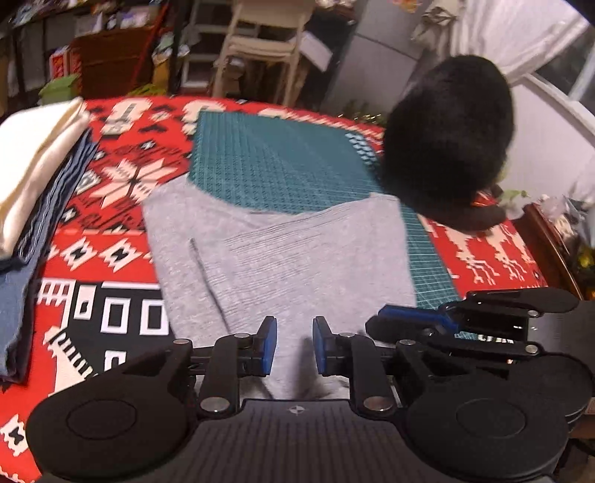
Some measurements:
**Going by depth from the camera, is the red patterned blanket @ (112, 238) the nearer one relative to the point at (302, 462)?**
no

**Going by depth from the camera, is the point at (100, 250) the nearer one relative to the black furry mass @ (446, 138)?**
yes

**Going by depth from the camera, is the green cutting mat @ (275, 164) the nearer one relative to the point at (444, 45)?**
yes

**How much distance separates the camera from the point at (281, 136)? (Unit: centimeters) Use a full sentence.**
The z-distance from the camera to the point at (281, 136) is 37.8 cm.

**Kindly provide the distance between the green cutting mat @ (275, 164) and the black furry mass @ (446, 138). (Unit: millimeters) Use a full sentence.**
The 3D distance between the green cutting mat @ (275, 164) and the black furry mass @ (446, 138) comes to 219 mm.

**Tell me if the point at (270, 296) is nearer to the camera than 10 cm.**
no

